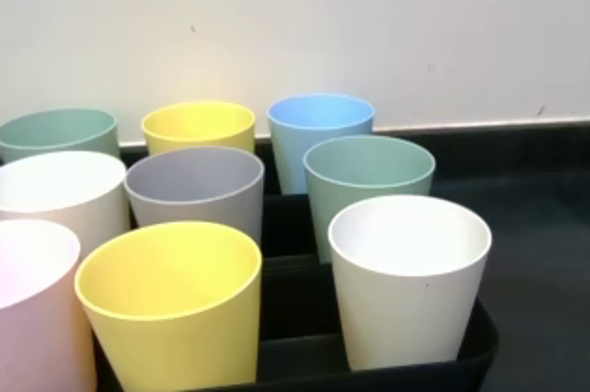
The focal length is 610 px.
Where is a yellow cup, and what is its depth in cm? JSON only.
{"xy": [167, 284], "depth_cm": 29.5}
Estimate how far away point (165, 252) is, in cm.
28.9
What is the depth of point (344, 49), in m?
0.465
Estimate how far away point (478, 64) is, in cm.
48.5
